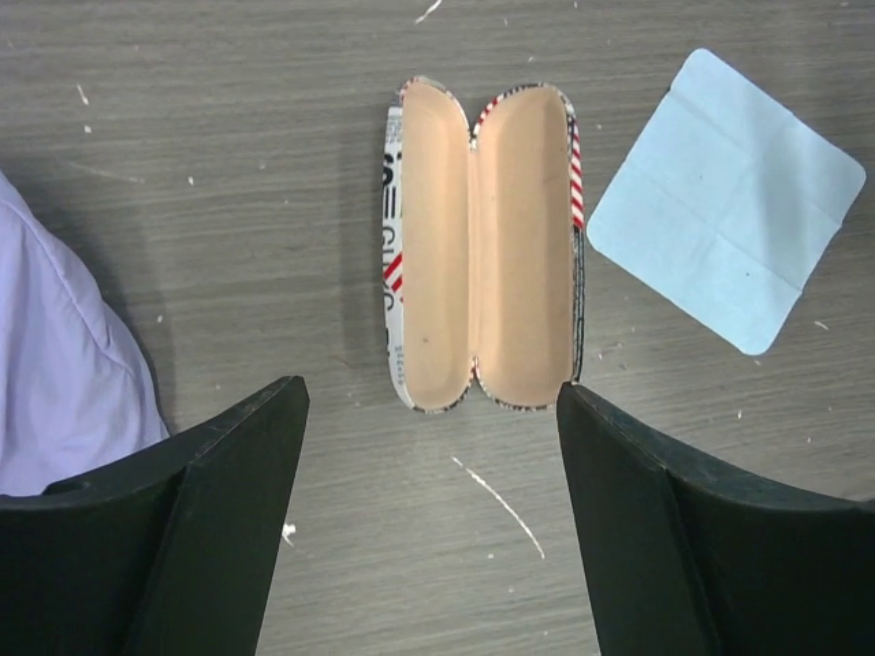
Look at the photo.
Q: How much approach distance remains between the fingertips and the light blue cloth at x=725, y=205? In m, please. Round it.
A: 0.18 metres.
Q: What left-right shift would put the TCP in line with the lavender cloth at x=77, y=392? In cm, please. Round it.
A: 15 centimetres left.
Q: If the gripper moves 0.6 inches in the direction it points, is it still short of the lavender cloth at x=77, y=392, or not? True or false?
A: True.
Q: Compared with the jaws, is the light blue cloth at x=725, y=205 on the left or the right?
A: Right.
